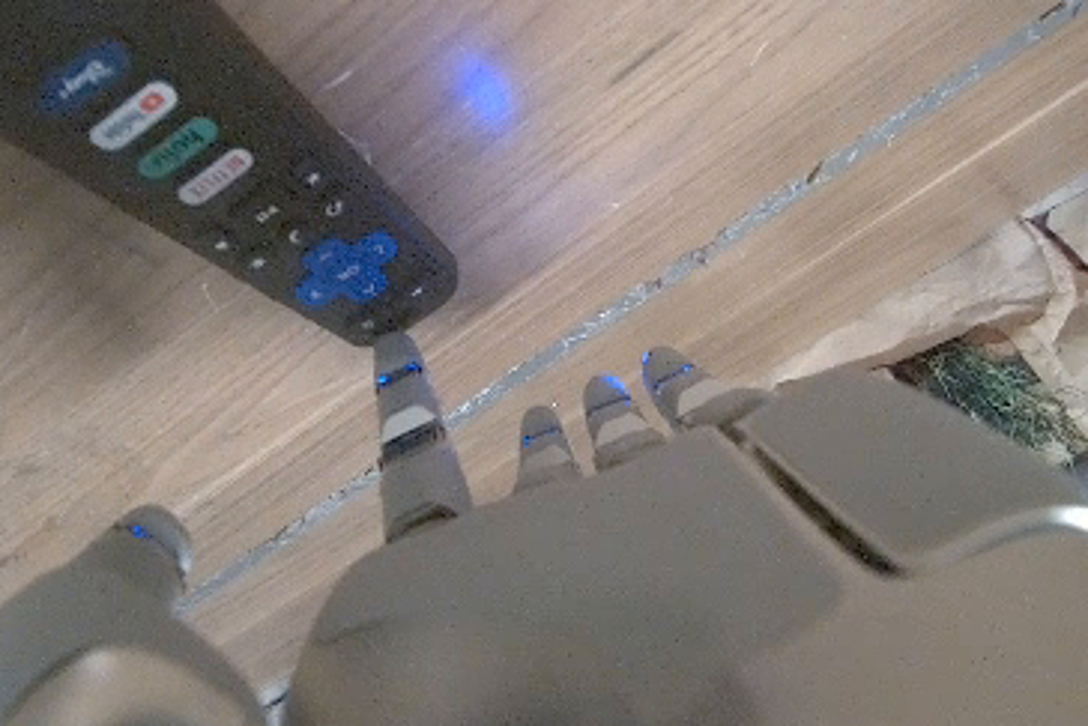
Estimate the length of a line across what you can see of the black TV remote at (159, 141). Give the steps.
Physical size ≈ 4.1 cm
Endpoints: (120, 208), (232, 20)
Size in the image = √((232 - 120)² + (208 - 20)²) = 219 px
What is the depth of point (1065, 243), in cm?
49.0
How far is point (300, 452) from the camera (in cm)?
28.1
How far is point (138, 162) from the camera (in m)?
0.125
